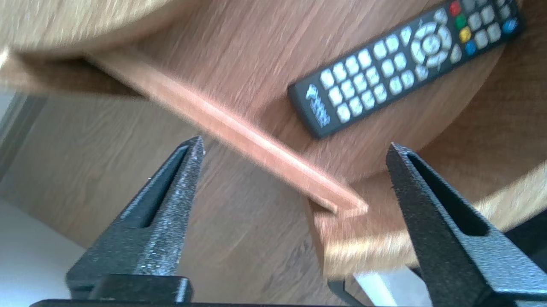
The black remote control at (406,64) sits 20.9 centimeters from the camera.
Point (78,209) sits 71.0 centimeters from the camera.
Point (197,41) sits 22.1 centimeters from the camera.
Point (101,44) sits 13.8 centimeters from the camera.
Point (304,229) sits 75.5 centimeters from the camera.
